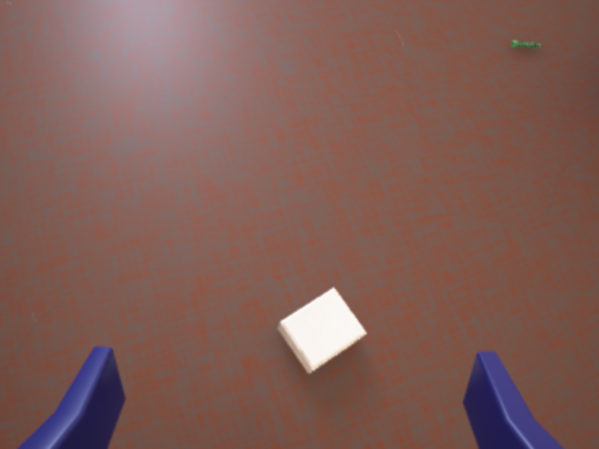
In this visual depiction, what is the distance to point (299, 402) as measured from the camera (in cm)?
19.3

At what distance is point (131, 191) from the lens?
223 mm

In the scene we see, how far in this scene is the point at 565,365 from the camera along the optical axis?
0.21 metres

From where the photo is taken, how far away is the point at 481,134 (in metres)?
0.26

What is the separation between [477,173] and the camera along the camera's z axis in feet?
0.82

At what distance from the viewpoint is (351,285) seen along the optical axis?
0.710 feet

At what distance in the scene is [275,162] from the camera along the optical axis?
23.7 cm

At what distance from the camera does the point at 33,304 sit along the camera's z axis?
0.642 feet

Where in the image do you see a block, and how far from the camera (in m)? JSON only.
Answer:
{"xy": [320, 330], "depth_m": 0.194}
